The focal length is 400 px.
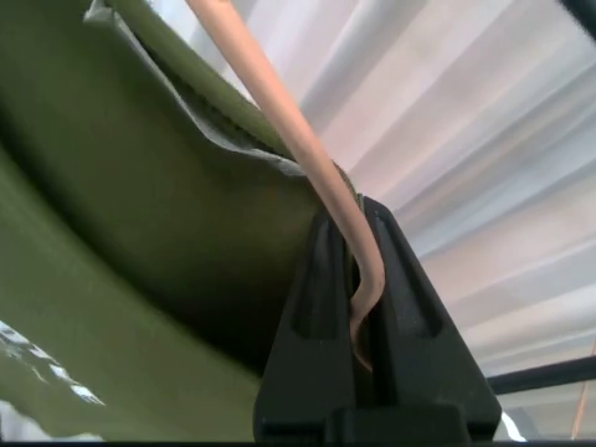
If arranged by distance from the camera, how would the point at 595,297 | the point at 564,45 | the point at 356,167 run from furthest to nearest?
the point at 356,167 > the point at 595,297 > the point at 564,45

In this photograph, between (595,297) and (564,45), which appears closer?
(564,45)

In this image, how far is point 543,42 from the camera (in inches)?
32.83

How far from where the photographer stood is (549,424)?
1.40 meters

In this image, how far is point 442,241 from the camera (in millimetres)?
1219

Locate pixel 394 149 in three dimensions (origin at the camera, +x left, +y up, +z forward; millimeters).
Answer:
(-289, 221, 1193)

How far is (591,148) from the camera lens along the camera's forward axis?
0.85 m

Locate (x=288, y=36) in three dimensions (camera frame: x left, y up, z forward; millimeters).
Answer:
(27, 559, 1202)

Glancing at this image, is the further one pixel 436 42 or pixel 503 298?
pixel 503 298

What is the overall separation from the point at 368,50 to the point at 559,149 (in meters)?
0.54

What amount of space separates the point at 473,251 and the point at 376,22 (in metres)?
0.70

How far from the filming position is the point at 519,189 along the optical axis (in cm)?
99.4

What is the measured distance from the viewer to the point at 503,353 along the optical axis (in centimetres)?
129.7

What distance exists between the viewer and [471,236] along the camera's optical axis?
1.14 metres

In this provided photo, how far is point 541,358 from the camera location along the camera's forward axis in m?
1.20

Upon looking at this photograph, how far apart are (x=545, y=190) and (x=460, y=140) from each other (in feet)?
0.81

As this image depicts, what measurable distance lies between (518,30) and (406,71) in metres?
0.28

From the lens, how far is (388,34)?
1023 mm

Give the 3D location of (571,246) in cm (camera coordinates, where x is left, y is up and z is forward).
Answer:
(-71.0, -6.0, 100.5)

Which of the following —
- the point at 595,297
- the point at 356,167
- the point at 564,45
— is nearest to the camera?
the point at 564,45

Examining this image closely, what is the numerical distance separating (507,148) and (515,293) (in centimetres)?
46.4

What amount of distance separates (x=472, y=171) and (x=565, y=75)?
12.38 inches

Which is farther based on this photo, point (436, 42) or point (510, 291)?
point (510, 291)
